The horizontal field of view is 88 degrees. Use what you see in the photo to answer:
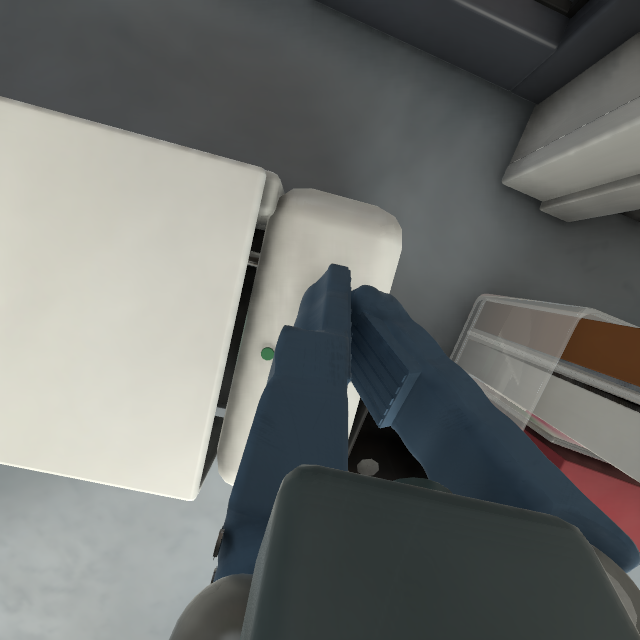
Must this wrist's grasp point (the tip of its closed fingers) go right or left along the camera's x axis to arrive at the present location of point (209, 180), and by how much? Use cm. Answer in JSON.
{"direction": "left", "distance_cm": 6.8}

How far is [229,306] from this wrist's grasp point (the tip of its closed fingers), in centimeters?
6.7

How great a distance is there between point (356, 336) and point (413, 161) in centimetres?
26.1

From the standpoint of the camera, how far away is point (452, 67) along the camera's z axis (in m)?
0.30

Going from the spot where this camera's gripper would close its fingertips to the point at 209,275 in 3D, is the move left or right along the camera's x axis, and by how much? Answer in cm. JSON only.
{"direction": "left", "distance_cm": 7.0}

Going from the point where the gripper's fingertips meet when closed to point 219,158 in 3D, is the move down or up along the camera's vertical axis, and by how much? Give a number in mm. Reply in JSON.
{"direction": "up", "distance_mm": 73}

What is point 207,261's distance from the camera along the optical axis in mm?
175

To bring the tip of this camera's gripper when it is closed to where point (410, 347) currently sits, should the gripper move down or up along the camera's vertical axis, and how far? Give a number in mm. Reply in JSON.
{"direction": "down", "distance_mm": 18}

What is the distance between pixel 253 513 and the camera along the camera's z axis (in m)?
0.05

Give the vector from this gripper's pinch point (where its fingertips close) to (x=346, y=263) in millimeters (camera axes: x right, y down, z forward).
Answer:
(4, -22, 34)

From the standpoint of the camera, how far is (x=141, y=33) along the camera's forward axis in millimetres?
290

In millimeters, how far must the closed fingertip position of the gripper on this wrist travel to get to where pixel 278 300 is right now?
50

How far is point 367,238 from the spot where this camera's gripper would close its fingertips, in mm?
50

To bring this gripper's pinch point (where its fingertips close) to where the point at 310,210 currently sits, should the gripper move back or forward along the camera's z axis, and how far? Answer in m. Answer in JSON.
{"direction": "forward", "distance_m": 0.030}

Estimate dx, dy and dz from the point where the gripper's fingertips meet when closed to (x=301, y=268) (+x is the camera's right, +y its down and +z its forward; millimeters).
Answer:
(-21, -19, 33)

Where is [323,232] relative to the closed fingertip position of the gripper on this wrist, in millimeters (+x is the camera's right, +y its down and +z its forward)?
(-9, -39, 31)

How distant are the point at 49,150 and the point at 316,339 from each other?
0.18 m

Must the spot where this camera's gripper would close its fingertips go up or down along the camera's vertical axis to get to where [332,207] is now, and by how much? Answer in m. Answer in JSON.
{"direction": "up", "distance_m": 0.053}

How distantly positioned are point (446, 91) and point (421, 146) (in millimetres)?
53

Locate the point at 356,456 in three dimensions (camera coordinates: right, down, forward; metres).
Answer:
(0.032, 0.121, 0.291)
